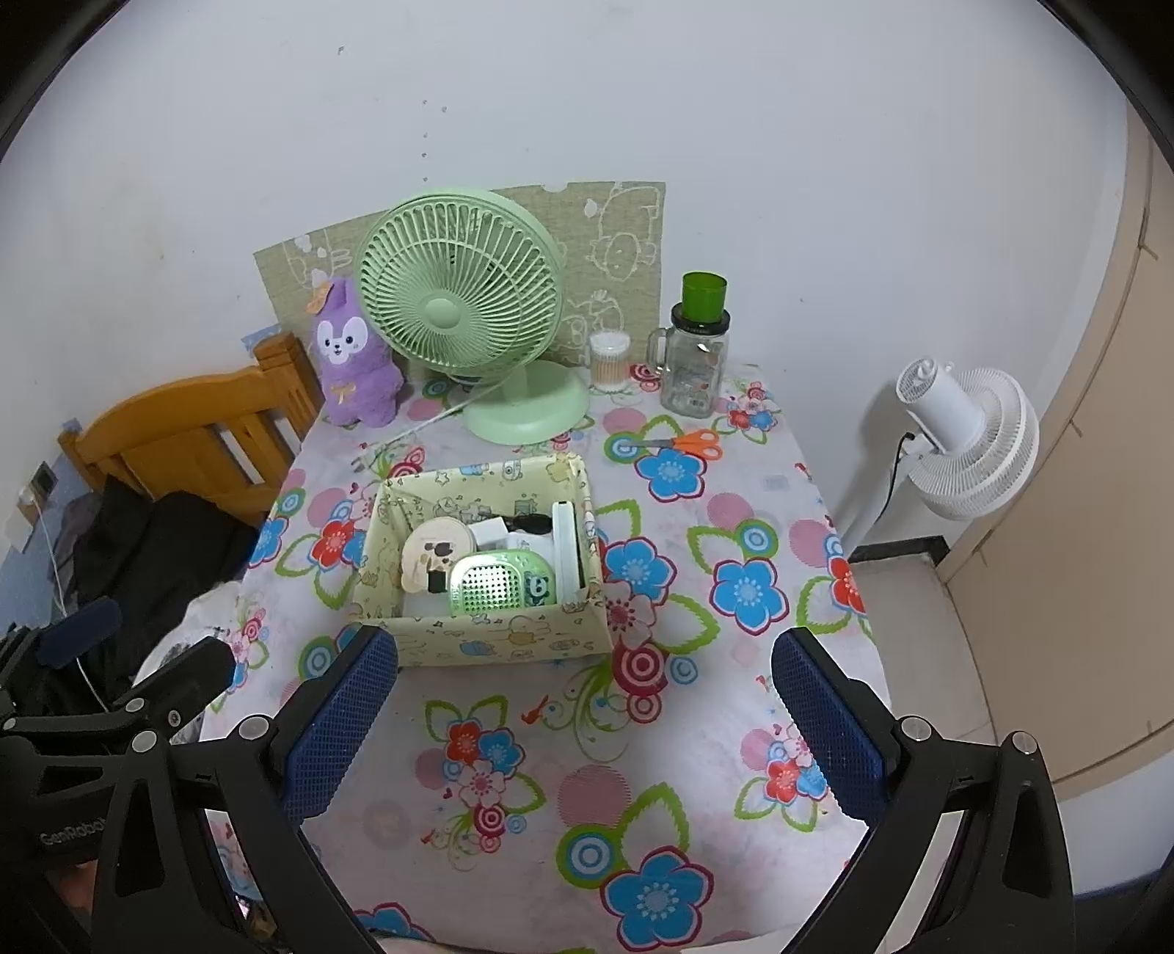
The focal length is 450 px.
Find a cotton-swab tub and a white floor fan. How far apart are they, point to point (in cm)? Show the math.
Cotton-swab tub: at (611, 360), depth ≈ 58.1 cm
White floor fan: at (962, 441), depth ≈ 53.8 cm
Gap in the image plane ≈ 58.5 cm
Depth gap = 58.1 - 53.8 = 4.3 cm
Straight-line distance = √(gap in the image plane² + depth gap²) = √(58.5² + 4.3²) = 58.7 cm
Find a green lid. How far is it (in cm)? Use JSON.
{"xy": [704, 299], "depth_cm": 45.8}
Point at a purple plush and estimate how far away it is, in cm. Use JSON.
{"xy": [353, 360], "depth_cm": 53.4}
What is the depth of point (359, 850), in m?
0.26
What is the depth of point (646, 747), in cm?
32.7
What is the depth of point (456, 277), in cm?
34.9
